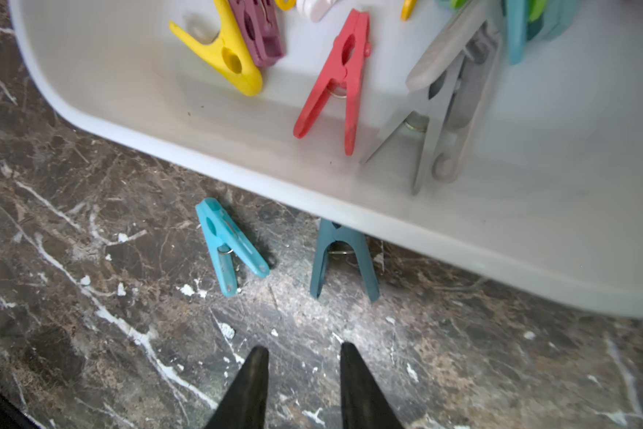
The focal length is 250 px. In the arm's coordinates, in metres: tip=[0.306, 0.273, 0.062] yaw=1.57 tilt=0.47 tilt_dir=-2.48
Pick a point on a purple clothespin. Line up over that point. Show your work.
Purple clothespin: at (263, 17)
Where the gripper would land: (329, 305)
Error right in the image ≈ -0.029 m
Error up in the image ≈ 0.137 m
Image right, in the arm's axes = (cos(yaw), sin(yaw)) = (cos(1.57), sin(1.57)) = (0.001, 1.000)
Image up, in the arm's axes = (-sin(yaw), cos(yaw)) = (-1.000, 0.001)
Move = error right × image right + error up × image up = -0.029 × (0.001, 1.000) + 0.137 × (-1.000, 0.001) = (-0.137, -0.029) m
Goal = tip + move = (0.306, 0.273) + (-0.137, -0.029) = (0.169, 0.244) m
Length of the move = √((-0.137)² + (-0.029)²) = 0.140 m
Lined up to begin with (within 0.02 m)? 0.140 ≥ 0.02, so no
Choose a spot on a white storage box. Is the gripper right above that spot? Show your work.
White storage box: at (544, 218)
Where the gripper would land: (329, 305)
Error right in the image ≈ 0.086 m
Error up in the image ≈ 0.051 m
Image right, in the arm's axes = (cos(yaw), sin(yaw)) = (cos(1.57), sin(1.57)) = (0.001, 1.000)
Image up, in the arm's axes = (-sin(yaw), cos(yaw)) = (-1.000, 0.001)
Move = error right × image right + error up × image up = 0.086 × (0.001, 1.000) + 0.051 × (-1.000, 0.001) = (-0.051, 0.086) m
Goal = tip + move = (0.306, 0.273) + (-0.051, 0.086) = (0.255, 0.359) m
Length of the move = √((-0.051)² + 0.086²) = 0.100 m
Lined up (within 0.02 m)? 0.100 ≥ 0.02, so no
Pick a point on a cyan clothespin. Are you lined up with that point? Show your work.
Cyan clothespin: at (227, 241)
Where the gripper would land: (329, 305)
Error right in the image ≈ -0.057 m
Error up in the image ≈ 0.034 m
Image right, in the arm's axes = (cos(yaw), sin(yaw)) = (cos(1.57), sin(1.57)) = (0.001, 1.000)
Image up, in the arm's axes = (-sin(yaw), cos(yaw)) = (-1.000, 0.001)
Move = error right × image right + error up × image up = -0.057 × (0.001, 1.000) + 0.034 × (-1.000, 0.001) = (-0.034, -0.057) m
Goal = tip + move = (0.306, 0.273) + (-0.034, -0.057) = (0.272, 0.216) m
Length of the move = √((-0.034)² + (-0.057)²) = 0.066 m
Lined up (within 0.02 m)? 0.066 ≥ 0.02, so no
